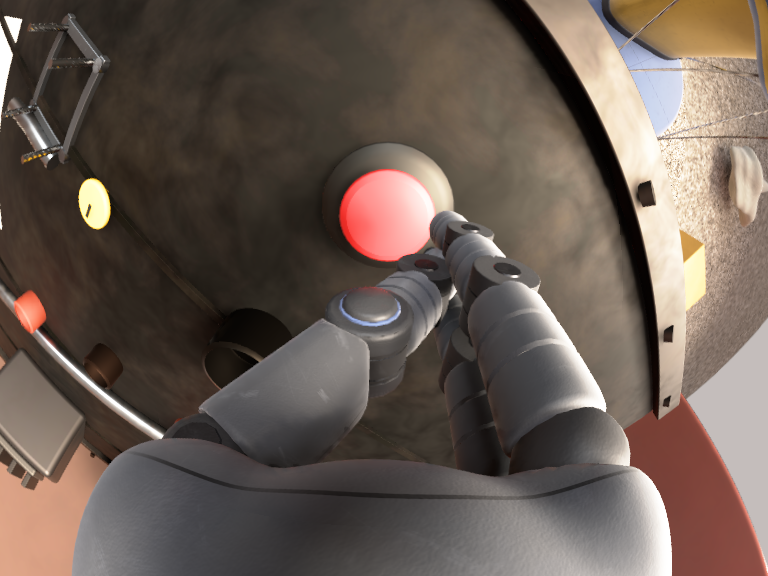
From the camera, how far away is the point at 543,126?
0.20m

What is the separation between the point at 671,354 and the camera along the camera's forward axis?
0.30 metres

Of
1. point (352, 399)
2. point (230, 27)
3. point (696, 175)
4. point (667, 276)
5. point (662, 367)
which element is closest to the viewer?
point (352, 399)

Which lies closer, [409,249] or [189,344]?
[409,249]

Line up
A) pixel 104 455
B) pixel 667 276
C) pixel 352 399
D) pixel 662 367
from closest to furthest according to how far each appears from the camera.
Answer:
pixel 352 399 < pixel 667 276 < pixel 662 367 < pixel 104 455

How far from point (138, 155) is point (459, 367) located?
1.111 feet

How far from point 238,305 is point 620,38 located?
1157 millimetres

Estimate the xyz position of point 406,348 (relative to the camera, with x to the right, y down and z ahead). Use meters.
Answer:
(0.007, 0.019, 0.092)

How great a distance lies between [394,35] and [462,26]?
0.05 m

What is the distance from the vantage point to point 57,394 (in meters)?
0.47

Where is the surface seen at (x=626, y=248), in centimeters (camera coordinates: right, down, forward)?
(26.1, -4.2, 25.2)

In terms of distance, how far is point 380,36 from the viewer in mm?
174

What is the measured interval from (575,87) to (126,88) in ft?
1.35

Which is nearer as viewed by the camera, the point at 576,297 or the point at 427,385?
the point at 576,297

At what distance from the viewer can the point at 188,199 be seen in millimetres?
242

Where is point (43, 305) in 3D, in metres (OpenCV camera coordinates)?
(-0.686, 0.035, 0.331)

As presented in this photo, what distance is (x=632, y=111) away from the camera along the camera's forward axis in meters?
0.16

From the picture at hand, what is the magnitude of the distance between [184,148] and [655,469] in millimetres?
1237

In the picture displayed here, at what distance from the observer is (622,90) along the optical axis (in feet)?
0.51

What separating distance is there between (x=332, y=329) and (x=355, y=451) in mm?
448

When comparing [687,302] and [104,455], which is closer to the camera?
[104,455]

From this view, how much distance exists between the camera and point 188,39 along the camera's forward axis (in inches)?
6.42

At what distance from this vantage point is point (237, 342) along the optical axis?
10.06 inches
